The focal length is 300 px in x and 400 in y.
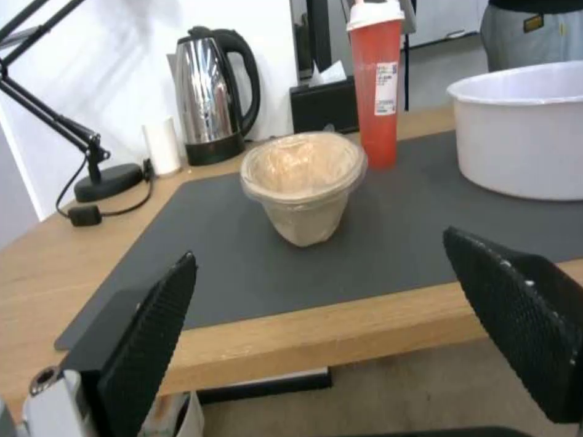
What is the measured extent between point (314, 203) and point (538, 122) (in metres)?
0.243

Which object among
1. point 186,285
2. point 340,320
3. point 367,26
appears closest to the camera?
point 186,285

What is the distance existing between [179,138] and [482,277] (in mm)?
850

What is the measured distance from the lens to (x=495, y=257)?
91mm

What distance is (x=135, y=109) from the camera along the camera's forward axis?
83.0 cm

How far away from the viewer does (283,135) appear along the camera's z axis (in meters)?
0.859

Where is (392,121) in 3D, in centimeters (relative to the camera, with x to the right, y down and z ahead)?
(16.4, -11.7, 48.7)

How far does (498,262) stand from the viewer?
89 millimetres

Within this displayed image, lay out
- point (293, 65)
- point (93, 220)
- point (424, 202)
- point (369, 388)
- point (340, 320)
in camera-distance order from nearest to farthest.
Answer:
point (340, 320) → point (424, 202) → point (93, 220) → point (293, 65) → point (369, 388)

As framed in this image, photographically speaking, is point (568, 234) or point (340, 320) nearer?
point (340, 320)

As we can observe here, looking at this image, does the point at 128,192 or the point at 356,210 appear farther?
the point at 128,192

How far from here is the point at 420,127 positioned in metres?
0.684

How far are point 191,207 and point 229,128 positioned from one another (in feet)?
0.870

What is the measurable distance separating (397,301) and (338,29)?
2694 millimetres

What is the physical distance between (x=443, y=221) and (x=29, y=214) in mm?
1103

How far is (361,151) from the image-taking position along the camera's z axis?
35.9cm

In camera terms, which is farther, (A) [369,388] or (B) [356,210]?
(A) [369,388]

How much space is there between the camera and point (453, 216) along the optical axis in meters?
0.350

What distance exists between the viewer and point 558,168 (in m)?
0.317

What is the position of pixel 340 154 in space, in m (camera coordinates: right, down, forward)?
(0.067, -0.064, 0.407)

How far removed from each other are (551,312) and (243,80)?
80.4 cm

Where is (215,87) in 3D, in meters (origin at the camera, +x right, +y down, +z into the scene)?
(-0.175, -0.226, 0.693)

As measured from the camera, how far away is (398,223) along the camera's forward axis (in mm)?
356
